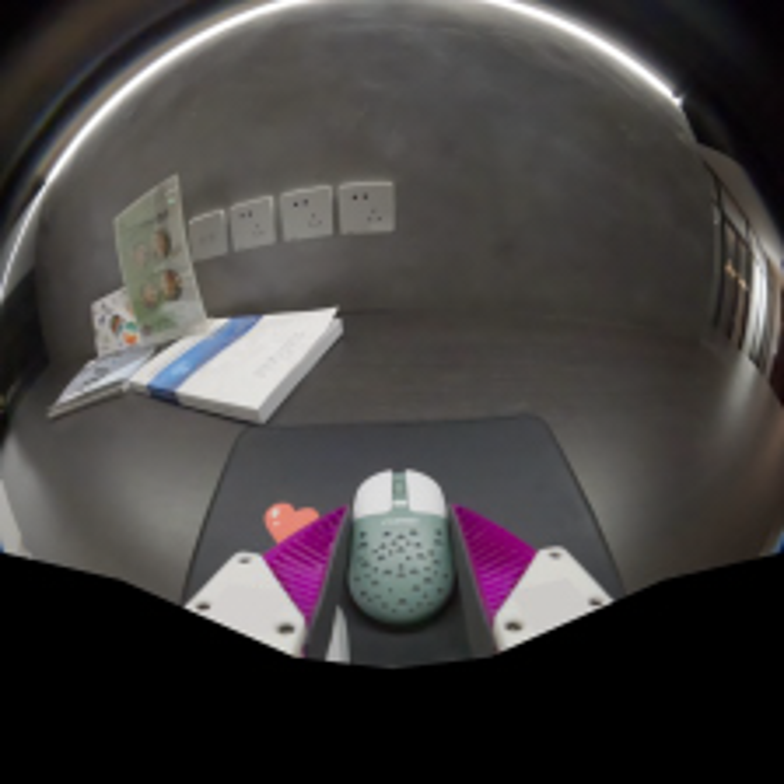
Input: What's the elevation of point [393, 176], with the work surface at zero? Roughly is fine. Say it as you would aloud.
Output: Two hundred forty-seven millimetres.
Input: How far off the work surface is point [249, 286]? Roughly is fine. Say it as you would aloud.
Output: Seventy-three millimetres.
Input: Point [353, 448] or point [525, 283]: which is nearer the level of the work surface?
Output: Point [353, 448].
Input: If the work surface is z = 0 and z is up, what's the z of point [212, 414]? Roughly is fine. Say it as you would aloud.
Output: Zero millimetres.
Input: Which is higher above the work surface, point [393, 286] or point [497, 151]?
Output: Point [497, 151].
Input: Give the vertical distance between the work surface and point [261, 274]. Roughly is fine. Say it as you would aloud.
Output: Ninety-three millimetres.
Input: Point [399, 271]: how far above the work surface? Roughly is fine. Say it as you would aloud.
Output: Seventy-eight millimetres.
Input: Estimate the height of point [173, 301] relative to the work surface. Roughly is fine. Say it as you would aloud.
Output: Eighty-nine millimetres.
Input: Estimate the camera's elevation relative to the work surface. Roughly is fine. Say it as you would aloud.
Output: One hundred ninety-three millimetres.
